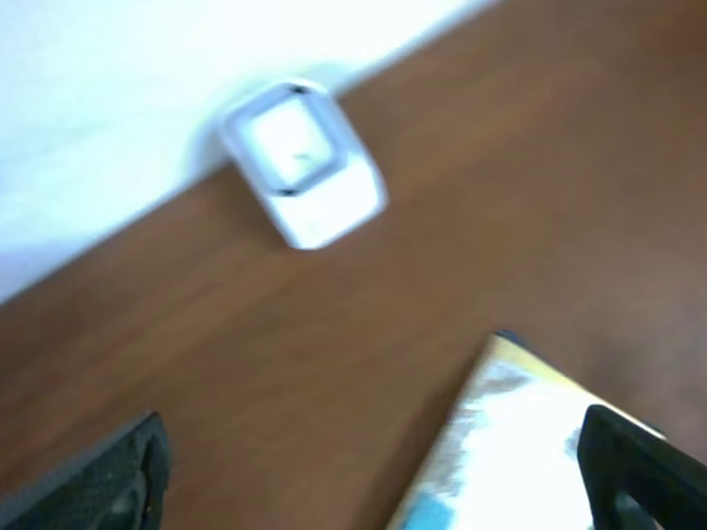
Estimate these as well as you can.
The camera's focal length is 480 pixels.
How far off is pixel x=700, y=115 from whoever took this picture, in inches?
18.1 in
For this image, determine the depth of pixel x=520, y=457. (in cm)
33.4 cm
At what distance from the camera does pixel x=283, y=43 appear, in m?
0.431 m
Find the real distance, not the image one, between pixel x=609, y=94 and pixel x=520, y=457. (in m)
0.376 m
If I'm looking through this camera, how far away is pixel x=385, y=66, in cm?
53.0 cm
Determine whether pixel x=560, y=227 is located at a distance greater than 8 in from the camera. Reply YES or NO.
YES
